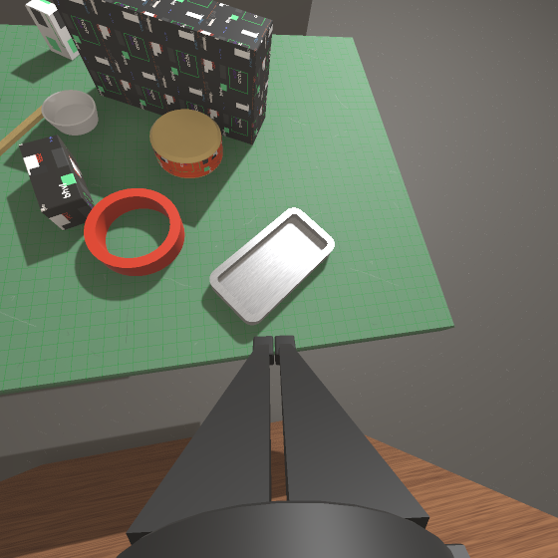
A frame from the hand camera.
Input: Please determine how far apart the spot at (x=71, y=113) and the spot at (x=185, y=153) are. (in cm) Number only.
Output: 18.2
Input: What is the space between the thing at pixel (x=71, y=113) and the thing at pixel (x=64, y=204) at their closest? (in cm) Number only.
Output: 3.4
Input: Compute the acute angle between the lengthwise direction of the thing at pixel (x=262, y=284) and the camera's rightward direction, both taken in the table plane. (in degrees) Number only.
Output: 46
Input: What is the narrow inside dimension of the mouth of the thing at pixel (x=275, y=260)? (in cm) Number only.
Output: 5.7
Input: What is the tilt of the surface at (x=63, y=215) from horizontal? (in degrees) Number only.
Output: 90
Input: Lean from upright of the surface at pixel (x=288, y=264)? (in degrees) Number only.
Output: 90
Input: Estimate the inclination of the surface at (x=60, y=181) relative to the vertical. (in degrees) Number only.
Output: 90
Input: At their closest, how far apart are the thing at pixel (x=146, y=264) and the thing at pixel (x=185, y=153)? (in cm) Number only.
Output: 4.1
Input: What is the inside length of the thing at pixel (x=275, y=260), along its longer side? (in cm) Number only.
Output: 12.5
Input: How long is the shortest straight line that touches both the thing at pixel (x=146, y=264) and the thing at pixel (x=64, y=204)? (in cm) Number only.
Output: 0.4
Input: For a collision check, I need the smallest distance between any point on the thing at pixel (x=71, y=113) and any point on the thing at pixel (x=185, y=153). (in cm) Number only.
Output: 8.2
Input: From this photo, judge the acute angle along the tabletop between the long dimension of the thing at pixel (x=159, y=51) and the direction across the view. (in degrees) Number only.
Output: 17
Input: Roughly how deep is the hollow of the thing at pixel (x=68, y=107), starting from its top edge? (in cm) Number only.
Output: 1.5
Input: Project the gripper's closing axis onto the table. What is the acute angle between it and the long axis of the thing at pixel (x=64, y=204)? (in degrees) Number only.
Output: 64
